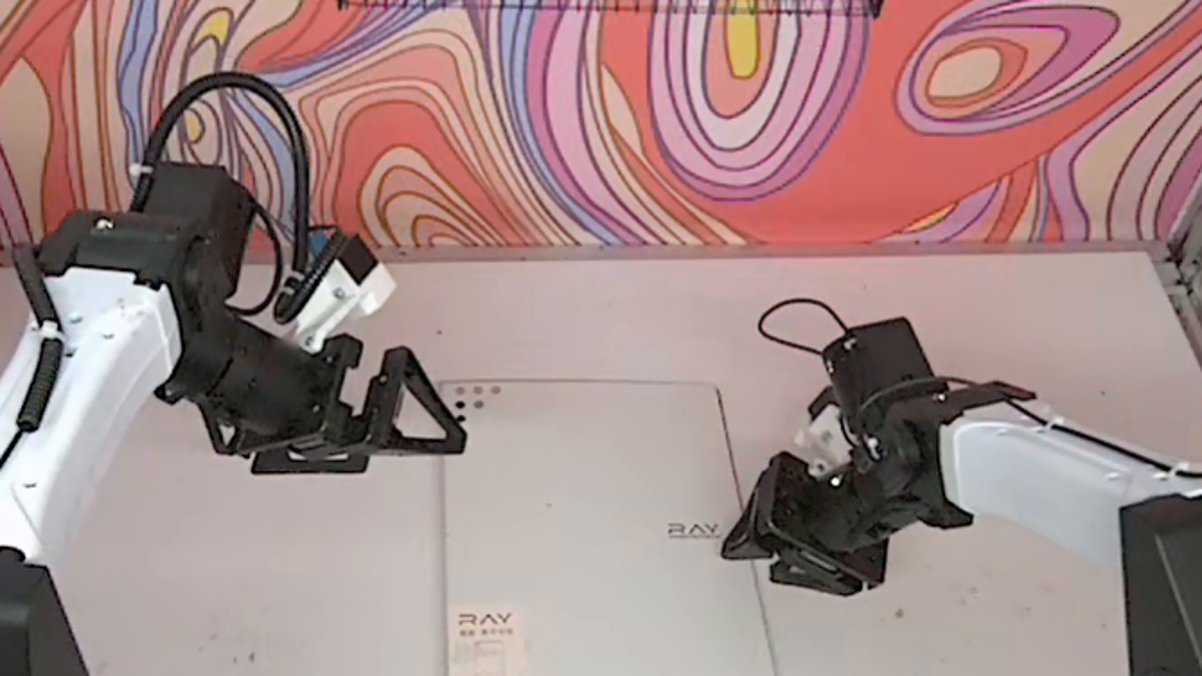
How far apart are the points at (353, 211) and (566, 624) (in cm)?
47.9
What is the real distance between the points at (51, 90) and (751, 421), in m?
0.662
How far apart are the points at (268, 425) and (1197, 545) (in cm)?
48.7
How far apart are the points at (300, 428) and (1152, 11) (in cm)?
81.2
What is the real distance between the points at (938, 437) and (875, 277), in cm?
51.4
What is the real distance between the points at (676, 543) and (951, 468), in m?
0.314
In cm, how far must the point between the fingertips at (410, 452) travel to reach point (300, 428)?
10.5
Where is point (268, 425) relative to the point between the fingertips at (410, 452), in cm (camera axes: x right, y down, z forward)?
-7.7, -2.0, -8.2
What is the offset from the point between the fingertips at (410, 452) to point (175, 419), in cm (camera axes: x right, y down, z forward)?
-11.7, -2.5, -14.1
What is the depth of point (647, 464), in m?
1.079
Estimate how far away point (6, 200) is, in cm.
122.1
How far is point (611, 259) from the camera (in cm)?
127.0
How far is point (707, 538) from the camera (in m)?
1.033
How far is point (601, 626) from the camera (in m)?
0.967
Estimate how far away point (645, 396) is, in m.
1.125
